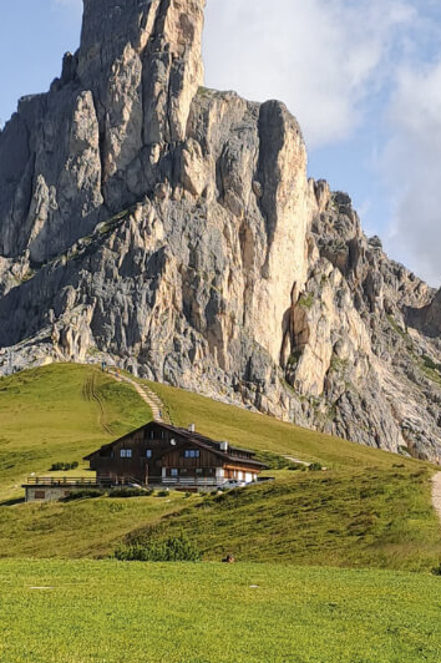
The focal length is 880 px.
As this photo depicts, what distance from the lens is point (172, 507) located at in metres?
73.0

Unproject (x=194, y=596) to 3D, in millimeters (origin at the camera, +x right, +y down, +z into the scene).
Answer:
(-943, 8802, 30894)

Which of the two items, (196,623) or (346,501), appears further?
(346,501)

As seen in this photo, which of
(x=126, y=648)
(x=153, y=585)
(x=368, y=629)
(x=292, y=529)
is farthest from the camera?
(x=292, y=529)

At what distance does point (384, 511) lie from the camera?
5812cm

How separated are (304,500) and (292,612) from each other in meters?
36.5

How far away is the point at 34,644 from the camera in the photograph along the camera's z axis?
72.9ft

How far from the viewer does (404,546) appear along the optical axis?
163 feet

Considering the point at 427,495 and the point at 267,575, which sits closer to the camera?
the point at 267,575

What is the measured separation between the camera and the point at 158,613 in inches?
1069

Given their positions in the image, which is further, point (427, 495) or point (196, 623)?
point (427, 495)

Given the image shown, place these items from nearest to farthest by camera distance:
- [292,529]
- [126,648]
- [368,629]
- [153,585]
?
[126,648], [368,629], [153,585], [292,529]

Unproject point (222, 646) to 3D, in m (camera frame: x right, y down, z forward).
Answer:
(-0.03, 7.83, 23.37)

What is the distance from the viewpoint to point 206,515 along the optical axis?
6498 centimetres

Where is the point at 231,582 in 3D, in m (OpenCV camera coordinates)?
(0.30, 9.46, 35.03)

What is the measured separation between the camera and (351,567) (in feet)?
146

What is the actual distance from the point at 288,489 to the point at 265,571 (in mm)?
32339

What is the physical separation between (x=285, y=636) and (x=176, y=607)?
15.0 ft

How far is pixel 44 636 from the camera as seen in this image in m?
23.3

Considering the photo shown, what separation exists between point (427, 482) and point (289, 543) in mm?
21196

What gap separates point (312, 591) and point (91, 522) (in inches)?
1543

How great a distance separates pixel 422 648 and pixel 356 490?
4240 centimetres

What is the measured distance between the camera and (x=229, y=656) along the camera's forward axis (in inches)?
883
